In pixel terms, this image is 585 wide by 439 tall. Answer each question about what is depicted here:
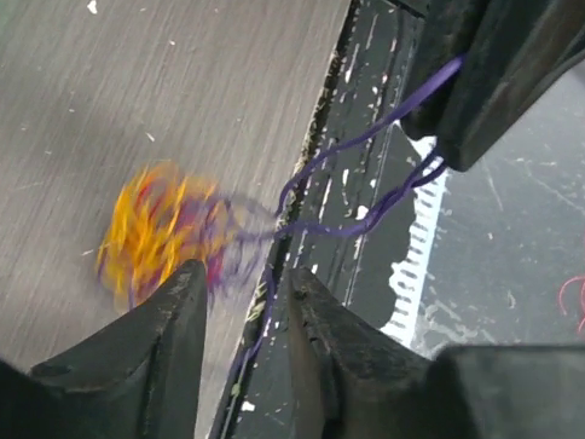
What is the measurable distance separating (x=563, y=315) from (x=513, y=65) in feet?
1.634

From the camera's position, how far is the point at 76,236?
0.345m

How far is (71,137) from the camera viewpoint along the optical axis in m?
0.353

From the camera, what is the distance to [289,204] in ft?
1.370

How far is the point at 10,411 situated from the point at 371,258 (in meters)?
0.411

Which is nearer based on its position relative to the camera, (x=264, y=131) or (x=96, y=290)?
(x=96, y=290)

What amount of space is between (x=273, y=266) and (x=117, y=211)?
0.407 feet

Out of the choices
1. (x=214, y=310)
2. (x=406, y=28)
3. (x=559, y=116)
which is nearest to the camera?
(x=214, y=310)

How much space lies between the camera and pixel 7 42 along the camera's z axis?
34.4 centimetres

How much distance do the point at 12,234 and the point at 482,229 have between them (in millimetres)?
393

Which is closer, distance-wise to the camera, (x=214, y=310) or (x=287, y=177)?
(x=214, y=310)

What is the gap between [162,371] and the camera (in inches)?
3.12

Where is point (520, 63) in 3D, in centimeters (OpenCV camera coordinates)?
(3.6, -2.5, 8.4)

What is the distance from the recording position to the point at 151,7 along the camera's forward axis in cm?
39.3

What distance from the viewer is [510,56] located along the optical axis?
0.083 m

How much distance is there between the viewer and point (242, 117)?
41.1cm

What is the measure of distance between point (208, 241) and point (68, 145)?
120 millimetres

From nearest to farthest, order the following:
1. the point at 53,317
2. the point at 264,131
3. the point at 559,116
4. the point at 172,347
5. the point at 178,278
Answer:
1. the point at 172,347
2. the point at 178,278
3. the point at 53,317
4. the point at 264,131
5. the point at 559,116

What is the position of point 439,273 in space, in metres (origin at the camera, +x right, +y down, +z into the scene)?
(0.126, 0.047, 0.464)

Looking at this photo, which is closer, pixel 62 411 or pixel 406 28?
pixel 62 411

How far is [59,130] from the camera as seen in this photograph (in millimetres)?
350

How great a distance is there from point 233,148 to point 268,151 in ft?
0.097

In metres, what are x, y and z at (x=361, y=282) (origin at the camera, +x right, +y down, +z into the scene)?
(0.055, 0.051, 0.430)
